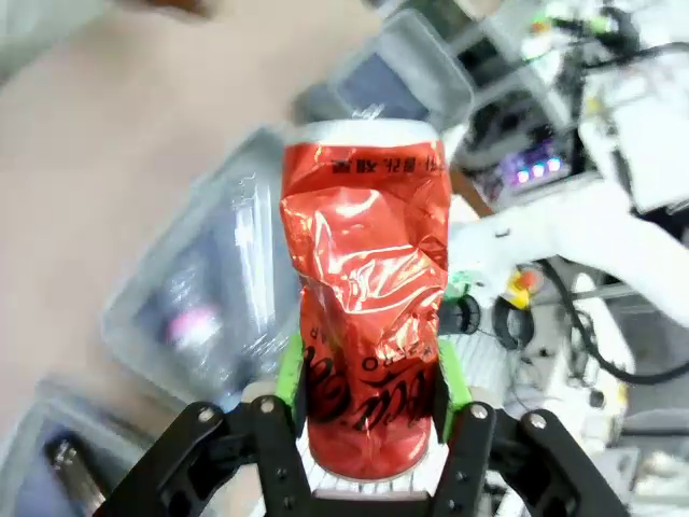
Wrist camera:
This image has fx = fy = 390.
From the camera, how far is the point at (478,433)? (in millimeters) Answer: 94 mm
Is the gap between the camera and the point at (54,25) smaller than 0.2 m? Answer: No
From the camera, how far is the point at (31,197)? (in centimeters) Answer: 34.9 cm
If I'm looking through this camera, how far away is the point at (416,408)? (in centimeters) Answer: 13.1 cm
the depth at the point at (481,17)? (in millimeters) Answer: 1300 mm
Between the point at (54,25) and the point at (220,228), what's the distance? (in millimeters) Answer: 436 mm
